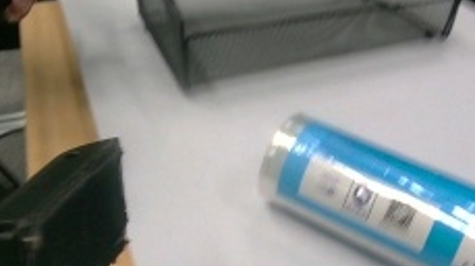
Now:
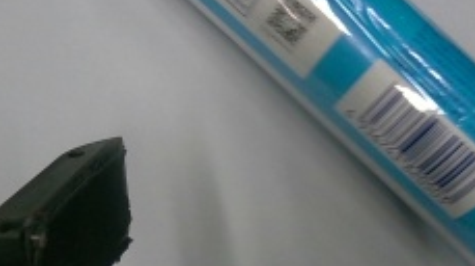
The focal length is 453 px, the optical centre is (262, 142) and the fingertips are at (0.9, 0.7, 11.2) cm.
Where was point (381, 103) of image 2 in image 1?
out of view
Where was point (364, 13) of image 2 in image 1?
[447, 200]
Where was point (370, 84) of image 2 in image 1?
[469, 245]
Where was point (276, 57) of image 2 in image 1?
[395, 241]
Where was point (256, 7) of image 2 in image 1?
[373, 210]
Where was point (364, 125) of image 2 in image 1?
out of view
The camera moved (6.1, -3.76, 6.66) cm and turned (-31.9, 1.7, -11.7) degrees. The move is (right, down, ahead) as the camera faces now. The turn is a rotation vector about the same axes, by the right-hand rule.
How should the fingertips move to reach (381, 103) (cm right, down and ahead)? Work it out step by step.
Same point in image 1: out of view, so can't triangulate
Depth by eye: about 16.1 cm
Right of the camera = (x - centre x) * depth / focal length = (381 - 262) * 16.1 / 453 = 4.2 cm
Down from the camera = (y - centre y) * depth / focal length = (103 - 142) * 16.1 / 453 = -1.4 cm
From the fingertips = (right, down, depth) - fingertips = (4.2, -1.4, 16.1) - (0.9, 0.7, 11.2) = (3.3, -2.1, 4.9) cm
Between the fingers? no
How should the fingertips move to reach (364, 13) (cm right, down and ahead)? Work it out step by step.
Same point in image 1: (447, 200)
Lens distortion: small
Corrected for the turn = (447, 200) rotated by (31.9, -1.7, 11.7) degrees = (453, -23)
Parallax in x = 453 - 364 = 89 px
Pixels from centre = 453 - 262 = 191 px
Depth = (focal length * move right - pixels from centre * move ahead) / parallax = (453 * 6.1 - 191 * 6.66) / 89 = (2763.3 - 1272.06) / 89 = 1491.24 / 89 = 16.8 cm
Right of the camera = (x - centre x) * depth / focal length = (364 - 262) * 16.8 / 453 = 3.8 cm
Down from the camera = (y - centre y) * depth / focal length = (13 - 142) * 16.8 / 453 = -4.8 cm
From the fingertips = (right, down, depth) - fingertips = (3.8, -4.8, 16.8) - (0.9, 0.7, 11.2) = (2.9, -5.5, 5.6) cm
Between the fingers? no
